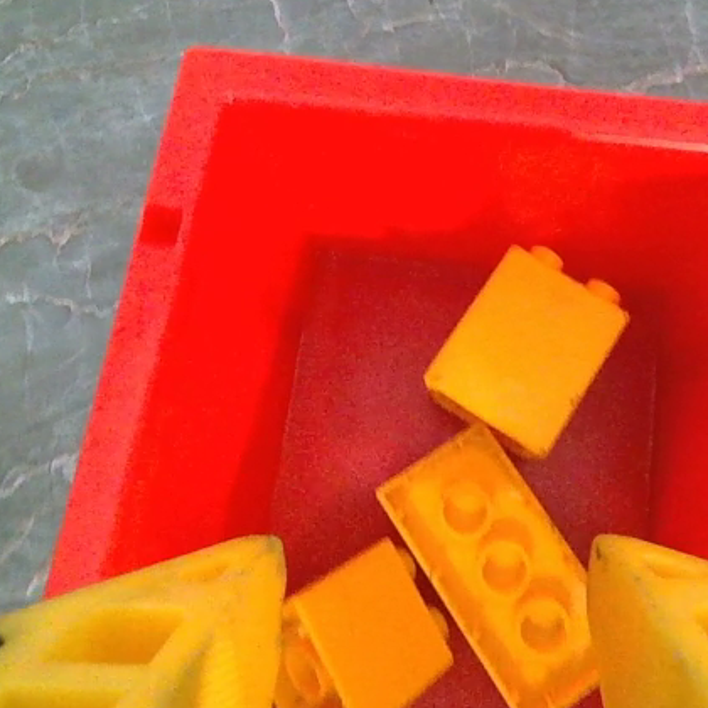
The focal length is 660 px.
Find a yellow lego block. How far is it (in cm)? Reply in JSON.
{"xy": [469, 518], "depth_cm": 15.5}
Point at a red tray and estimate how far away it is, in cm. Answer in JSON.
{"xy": [334, 206], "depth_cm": 15.7}
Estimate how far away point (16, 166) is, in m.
0.201
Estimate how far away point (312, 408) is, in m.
0.177
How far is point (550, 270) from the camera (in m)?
0.153
